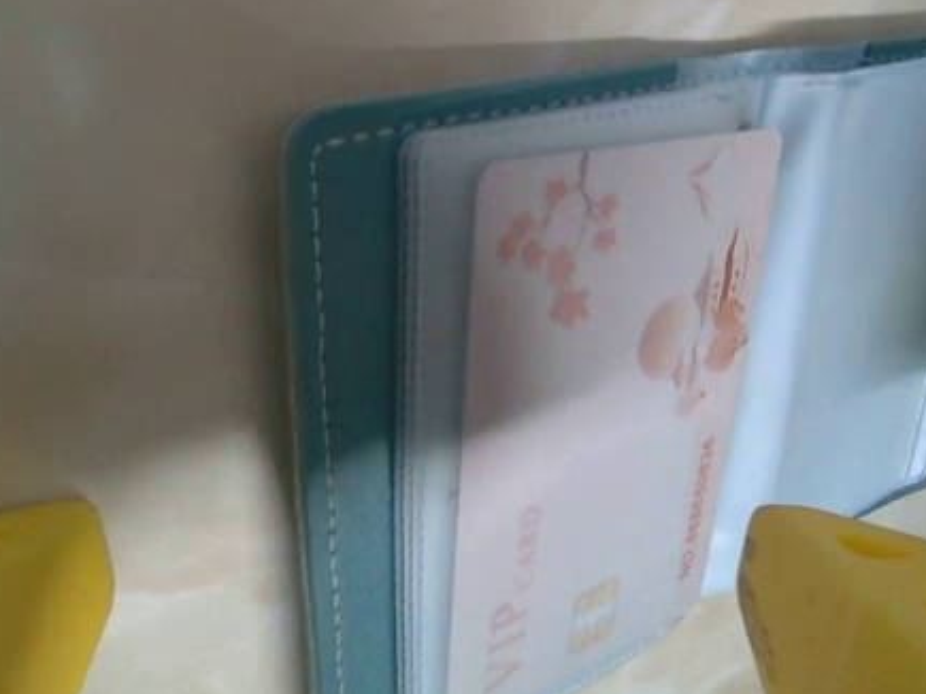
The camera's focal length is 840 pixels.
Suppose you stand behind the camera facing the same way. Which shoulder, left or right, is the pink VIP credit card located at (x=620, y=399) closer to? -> Right.
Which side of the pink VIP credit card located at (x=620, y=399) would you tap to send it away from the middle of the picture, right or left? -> Left.
